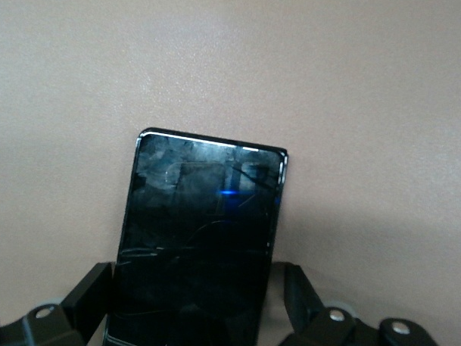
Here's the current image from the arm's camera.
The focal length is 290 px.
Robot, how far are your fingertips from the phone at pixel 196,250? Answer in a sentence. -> Right now, the phone at pixel 196,250 is 3.3 centimetres from the gripper tips.
